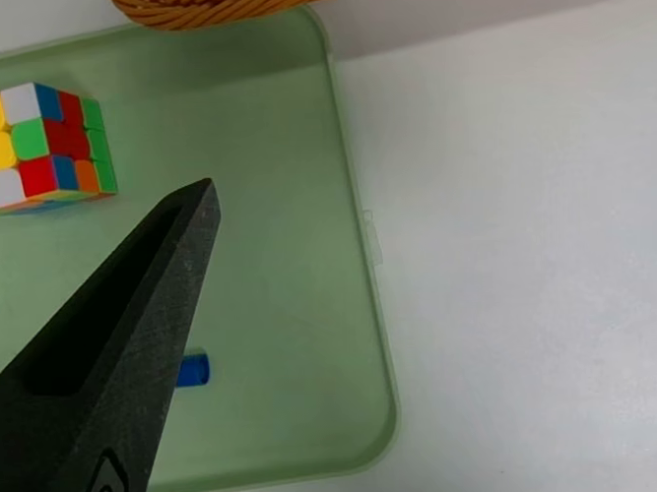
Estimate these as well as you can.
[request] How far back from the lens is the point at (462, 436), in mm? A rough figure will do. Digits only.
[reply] 356
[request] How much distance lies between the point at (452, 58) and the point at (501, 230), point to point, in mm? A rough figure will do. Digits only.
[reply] 99
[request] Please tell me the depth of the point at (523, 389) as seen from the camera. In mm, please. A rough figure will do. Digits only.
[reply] 347
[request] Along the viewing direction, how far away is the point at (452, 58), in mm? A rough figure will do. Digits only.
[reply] 345
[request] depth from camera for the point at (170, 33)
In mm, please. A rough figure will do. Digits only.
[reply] 375
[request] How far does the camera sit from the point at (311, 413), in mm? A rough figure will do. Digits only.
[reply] 372
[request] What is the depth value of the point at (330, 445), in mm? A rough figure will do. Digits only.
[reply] 371
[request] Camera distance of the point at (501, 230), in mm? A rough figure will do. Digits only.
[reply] 345
